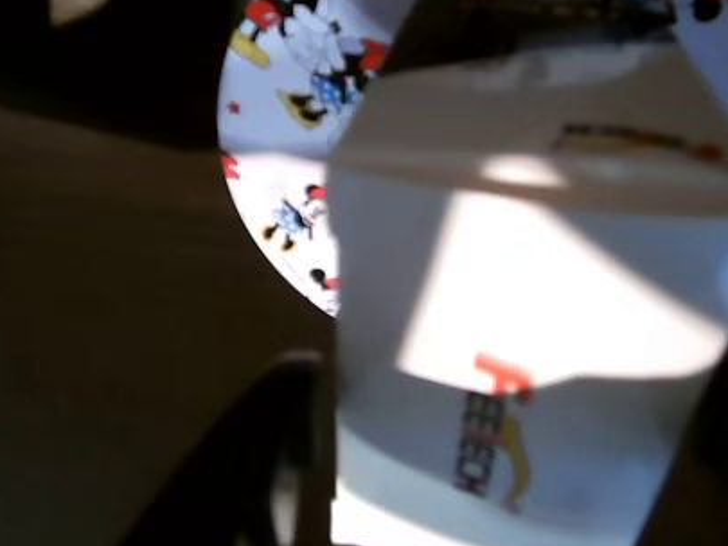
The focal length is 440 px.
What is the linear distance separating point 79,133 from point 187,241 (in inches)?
1.86

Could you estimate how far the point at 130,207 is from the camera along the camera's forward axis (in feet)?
0.490

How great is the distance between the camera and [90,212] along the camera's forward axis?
0.152m

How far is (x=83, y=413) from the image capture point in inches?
7.60

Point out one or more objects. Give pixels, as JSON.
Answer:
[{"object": "zirlivani", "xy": [333, 49]}, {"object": "servo box", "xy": [547, 334]}]

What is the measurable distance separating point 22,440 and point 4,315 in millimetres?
67

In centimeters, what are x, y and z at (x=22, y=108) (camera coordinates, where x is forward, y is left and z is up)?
(13.9, 10.9, 5.3)

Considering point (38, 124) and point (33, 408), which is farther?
point (33, 408)

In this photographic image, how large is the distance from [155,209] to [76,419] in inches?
4.28

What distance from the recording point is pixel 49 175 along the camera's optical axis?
14.8cm

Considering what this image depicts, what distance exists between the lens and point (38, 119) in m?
0.140

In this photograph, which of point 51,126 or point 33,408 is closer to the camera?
point 51,126

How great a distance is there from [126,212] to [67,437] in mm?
115

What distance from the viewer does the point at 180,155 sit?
0.457ft

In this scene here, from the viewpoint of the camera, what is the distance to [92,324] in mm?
172

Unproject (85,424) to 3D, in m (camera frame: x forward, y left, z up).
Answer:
(0.196, 0.119, -0.064)

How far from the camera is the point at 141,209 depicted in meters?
0.149
